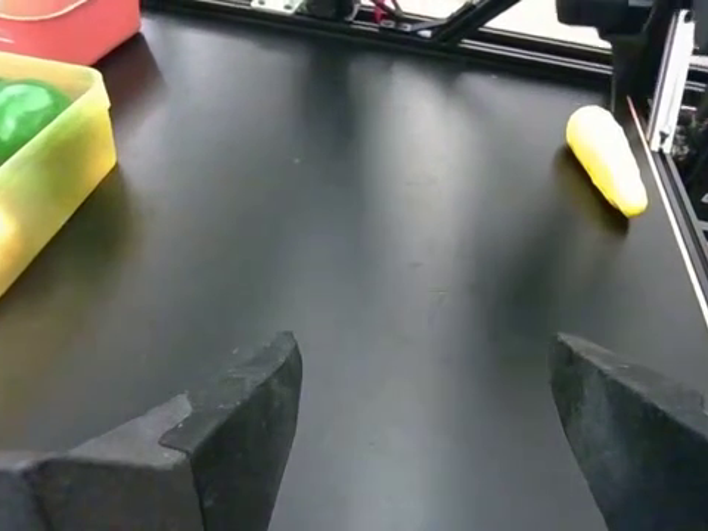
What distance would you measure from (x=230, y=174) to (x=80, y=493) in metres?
0.362

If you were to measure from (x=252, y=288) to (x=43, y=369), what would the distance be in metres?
0.121

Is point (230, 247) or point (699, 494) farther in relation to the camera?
point (230, 247)

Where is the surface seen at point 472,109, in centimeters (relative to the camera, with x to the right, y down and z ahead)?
(12.0, -15.7, 47.5)

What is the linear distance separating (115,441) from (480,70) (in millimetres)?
558

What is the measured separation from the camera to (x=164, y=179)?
0.377 m

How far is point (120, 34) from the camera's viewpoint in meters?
0.498

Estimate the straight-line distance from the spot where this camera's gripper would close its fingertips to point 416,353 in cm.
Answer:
18.4

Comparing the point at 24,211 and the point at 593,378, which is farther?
the point at 24,211

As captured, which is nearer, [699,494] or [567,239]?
[699,494]

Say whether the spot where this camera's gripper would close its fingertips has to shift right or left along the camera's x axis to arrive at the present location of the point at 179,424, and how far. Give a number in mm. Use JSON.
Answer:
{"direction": "left", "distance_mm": 41}

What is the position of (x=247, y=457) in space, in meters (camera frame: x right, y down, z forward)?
(-0.017, 0.030, 0.075)

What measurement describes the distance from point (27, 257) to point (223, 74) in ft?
0.866

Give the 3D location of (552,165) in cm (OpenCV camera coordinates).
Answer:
(18.1, -9.1, 42.4)

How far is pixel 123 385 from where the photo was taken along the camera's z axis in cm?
26.5

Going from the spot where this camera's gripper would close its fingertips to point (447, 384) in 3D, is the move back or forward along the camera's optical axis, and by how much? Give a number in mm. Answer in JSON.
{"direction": "forward", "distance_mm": 167}

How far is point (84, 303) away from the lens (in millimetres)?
298

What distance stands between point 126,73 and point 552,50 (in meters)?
0.471

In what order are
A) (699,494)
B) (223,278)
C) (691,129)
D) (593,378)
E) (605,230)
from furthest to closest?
1. (691,129)
2. (605,230)
3. (223,278)
4. (593,378)
5. (699,494)

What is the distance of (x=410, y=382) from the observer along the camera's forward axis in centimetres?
27.5

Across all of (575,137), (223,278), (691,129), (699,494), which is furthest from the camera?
(691,129)

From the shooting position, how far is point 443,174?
0.403 meters

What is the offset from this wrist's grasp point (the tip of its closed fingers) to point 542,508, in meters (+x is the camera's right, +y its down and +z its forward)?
(0.078, 0.103, 0.125)

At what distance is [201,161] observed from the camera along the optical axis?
0.393 m

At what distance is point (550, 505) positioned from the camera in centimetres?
23.4

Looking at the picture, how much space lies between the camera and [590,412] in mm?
85

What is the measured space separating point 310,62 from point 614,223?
34.4 centimetres
